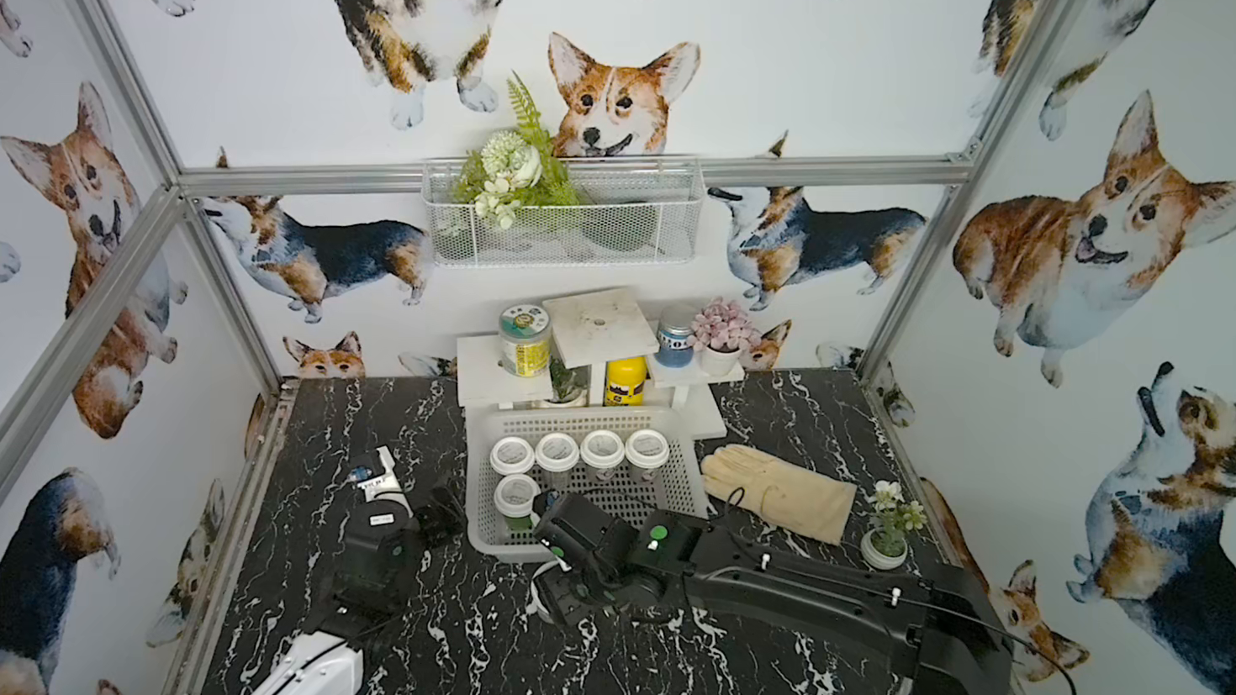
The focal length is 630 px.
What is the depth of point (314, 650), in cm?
56.6
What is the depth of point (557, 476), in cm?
103.2
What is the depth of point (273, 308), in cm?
113.7
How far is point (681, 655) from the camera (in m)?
0.889
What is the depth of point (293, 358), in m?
1.236
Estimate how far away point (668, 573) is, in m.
0.542
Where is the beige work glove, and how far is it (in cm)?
(763, 480), 107.7 cm
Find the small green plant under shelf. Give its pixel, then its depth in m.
(567, 382), 1.124 m
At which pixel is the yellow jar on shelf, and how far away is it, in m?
(625, 381), 1.099 m
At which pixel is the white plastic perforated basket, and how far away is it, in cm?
(680, 490), 98.7 cm
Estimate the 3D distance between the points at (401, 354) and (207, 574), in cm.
51.5
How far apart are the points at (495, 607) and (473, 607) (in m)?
0.033
